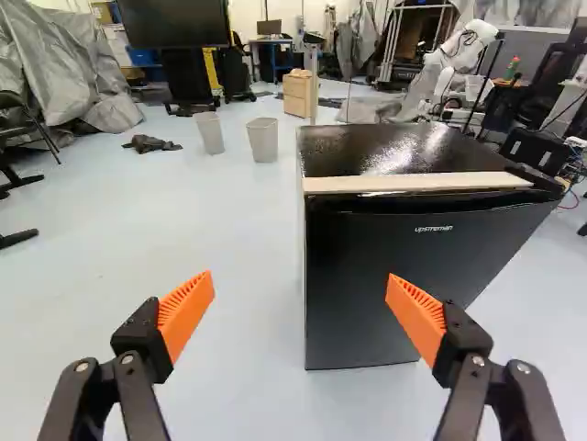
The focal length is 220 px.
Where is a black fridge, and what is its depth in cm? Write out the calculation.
Position in the image: (353, 275)
Endpoints: (303, 248), (527, 239)
Size in the image = sqrt((527 - 303)^2 + (248 - 239)^2) = 224 px
Actual size ≈ 46.5 cm
Distance = focal length * actual size / size in the image = 220 * 46.5 / 224 = 45.7 cm
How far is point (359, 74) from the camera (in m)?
6.936
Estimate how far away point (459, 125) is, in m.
2.032
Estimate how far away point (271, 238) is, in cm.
145.5
